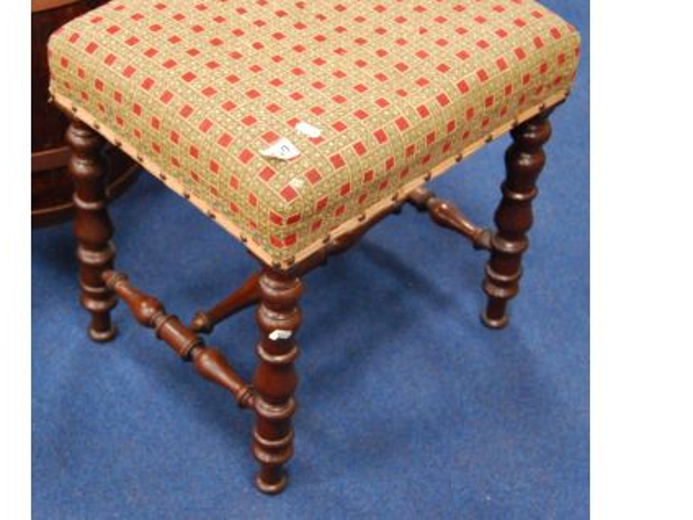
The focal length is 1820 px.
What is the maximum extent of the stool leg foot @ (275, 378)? 0.29 m.
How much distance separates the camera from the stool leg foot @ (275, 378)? 2.37 m.
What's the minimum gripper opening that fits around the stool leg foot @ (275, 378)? 0.06 m.
